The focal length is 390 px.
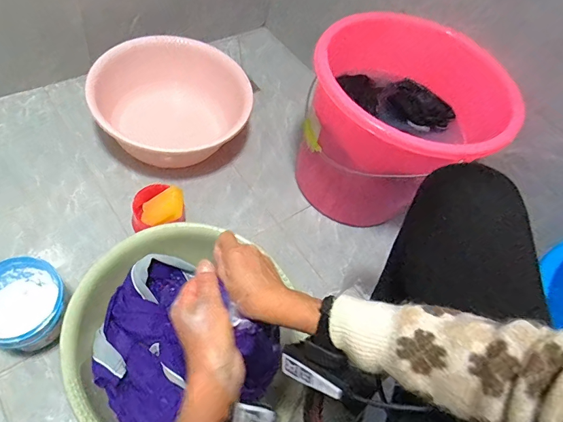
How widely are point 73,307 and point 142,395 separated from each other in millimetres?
162

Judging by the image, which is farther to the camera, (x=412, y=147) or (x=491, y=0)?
(x=491, y=0)

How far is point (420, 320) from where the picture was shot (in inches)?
13.88

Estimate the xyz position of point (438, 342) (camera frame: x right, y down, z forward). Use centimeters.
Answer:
(12.1, 10.4, 33.6)

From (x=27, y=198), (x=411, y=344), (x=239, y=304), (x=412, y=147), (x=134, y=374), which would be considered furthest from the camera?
(x=27, y=198)

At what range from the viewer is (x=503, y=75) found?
30.44 inches

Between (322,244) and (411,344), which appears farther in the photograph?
(322,244)

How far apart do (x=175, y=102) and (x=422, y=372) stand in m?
0.773

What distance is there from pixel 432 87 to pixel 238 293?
0.675 m

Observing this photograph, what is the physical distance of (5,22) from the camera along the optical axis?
734 millimetres

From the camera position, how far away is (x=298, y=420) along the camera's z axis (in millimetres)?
667

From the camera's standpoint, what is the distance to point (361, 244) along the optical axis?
35.32 inches

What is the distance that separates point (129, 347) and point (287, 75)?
83.9cm

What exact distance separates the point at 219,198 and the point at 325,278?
0.281m

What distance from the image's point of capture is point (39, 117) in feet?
2.787

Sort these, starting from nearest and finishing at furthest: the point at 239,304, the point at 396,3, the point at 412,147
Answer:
the point at 239,304 < the point at 412,147 < the point at 396,3

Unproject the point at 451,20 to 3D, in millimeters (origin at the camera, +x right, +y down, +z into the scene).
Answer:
(363, -419, 909)

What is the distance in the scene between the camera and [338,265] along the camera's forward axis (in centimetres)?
85.5

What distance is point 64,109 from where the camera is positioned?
88.0 centimetres

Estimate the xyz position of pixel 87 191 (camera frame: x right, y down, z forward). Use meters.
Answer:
(-0.423, -0.041, 0.797)

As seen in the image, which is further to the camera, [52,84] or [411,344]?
[52,84]

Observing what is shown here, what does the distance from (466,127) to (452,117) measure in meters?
0.034

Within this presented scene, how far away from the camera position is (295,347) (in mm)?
390
